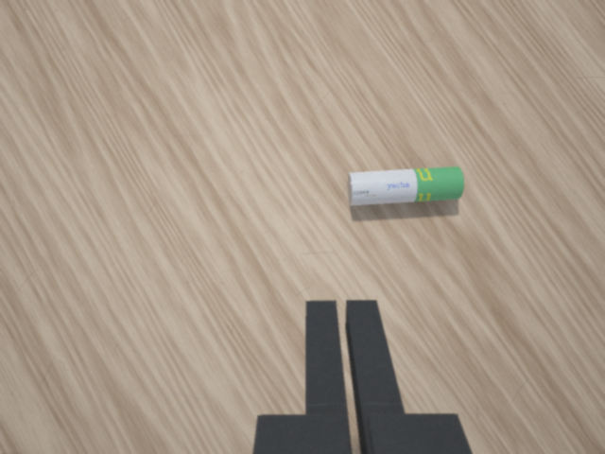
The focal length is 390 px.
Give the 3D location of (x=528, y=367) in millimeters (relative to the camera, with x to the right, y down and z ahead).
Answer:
(143, 89, 250)

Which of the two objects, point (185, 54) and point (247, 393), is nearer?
point (247, 393)

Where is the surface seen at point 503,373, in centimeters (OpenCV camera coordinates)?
(12.7, 9.2, 24.9)

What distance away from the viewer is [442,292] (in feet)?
0.84

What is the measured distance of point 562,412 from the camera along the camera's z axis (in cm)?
24.6

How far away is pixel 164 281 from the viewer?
256 mm

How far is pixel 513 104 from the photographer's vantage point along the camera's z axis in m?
0.27

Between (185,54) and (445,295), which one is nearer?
(445,295)

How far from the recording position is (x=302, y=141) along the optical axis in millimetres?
268

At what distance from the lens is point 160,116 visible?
270 mm

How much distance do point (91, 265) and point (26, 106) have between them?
0.12 m

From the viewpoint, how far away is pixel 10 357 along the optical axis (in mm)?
249

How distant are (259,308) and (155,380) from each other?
78mm

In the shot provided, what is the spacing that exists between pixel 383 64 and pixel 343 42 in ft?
0.11

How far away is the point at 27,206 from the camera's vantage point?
26.2 cm

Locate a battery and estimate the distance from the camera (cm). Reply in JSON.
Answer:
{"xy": [406, 185], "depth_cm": 24.3}

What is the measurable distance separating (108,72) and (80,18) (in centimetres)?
4.6
